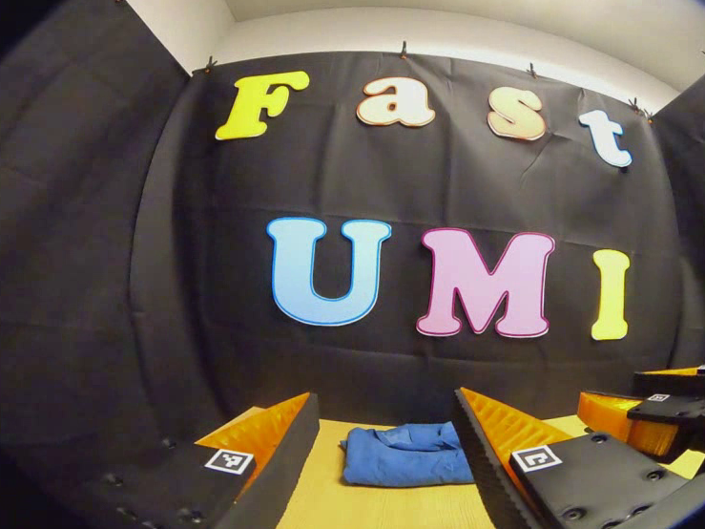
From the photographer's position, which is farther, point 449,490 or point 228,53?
point 228,53

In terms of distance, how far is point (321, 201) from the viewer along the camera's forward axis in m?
0.818

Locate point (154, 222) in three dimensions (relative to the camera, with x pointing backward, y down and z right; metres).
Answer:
(-0.821, -0.149, -0.640)

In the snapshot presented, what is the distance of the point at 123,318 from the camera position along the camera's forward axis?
717 millimetres

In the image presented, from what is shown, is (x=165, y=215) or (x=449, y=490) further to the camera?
(x=165, y=215)

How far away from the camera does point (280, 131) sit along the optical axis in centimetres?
85.3

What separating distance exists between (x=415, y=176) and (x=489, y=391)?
0.714 m

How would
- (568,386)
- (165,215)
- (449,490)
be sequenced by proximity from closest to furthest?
1. (449,490)
2. (568,386)
3. (165,215)

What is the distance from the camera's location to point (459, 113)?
799mm

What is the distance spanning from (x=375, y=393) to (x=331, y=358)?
0.164 m

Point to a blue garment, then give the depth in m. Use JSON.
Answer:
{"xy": [409, 455], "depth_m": 0.479}

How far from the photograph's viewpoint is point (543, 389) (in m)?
0.685

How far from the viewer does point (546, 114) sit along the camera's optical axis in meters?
0.768

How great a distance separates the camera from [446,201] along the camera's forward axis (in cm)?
77.9

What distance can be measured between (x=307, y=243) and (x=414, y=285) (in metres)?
0.309

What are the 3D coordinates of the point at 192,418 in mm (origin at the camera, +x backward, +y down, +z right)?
(-784, 568, -544)

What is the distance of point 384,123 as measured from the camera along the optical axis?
32.27 inches

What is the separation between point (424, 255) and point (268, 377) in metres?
0.586
